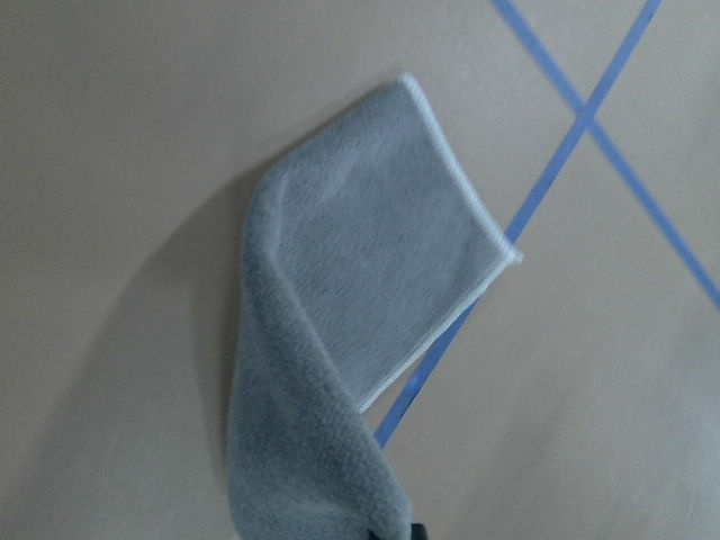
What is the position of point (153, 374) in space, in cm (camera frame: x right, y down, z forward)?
(-9.0, 4.4, 22.7)

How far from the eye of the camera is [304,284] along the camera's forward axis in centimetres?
24.6

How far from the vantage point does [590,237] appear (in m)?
0.329

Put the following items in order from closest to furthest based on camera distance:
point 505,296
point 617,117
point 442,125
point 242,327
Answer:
point 242,327
point 442,125
point 505,296
point 617,117

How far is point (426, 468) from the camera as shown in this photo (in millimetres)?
295

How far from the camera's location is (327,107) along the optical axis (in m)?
0.245

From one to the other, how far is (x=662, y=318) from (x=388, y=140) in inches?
9.86

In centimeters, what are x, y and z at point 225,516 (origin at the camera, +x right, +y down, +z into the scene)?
(-6.4, 11.6, 24.8)

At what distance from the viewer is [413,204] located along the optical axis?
0.266 metres

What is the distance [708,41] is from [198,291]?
1.233ft

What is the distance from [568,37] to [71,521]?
0.353 metres

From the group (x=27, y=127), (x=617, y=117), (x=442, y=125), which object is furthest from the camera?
(x=617, y=117)

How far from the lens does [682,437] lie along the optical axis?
398mm

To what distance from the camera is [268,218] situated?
0.766 ft

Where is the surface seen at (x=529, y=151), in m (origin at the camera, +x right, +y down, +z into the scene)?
(0.097, -0.070, 0.300)

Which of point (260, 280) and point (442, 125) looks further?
point (442, 125)

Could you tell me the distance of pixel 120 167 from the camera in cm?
21.1

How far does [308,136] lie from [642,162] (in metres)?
0.232

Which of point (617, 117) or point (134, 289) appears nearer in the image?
point (134, 289)

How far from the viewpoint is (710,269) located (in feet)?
1.271

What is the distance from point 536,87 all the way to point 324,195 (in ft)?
0.477

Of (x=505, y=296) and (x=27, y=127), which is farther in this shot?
(x=505, y=296)

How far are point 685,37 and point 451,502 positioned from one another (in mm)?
337
